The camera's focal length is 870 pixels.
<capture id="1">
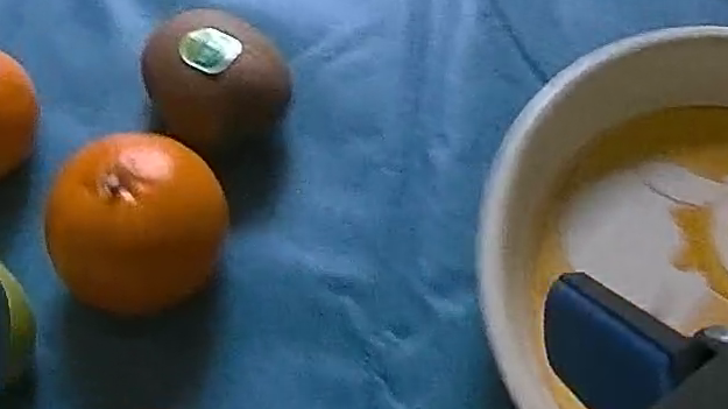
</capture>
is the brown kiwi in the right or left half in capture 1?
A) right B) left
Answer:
B
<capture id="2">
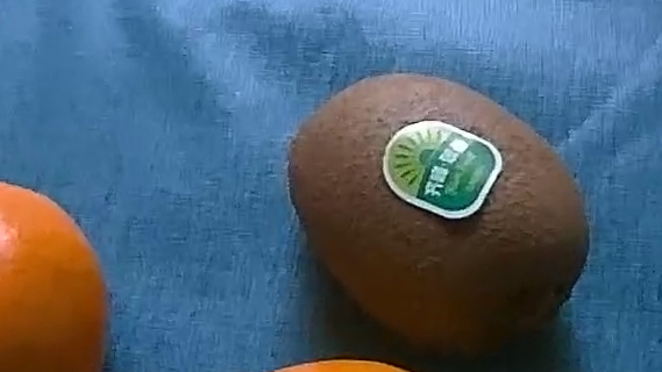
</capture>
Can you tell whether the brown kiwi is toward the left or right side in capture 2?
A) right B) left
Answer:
A
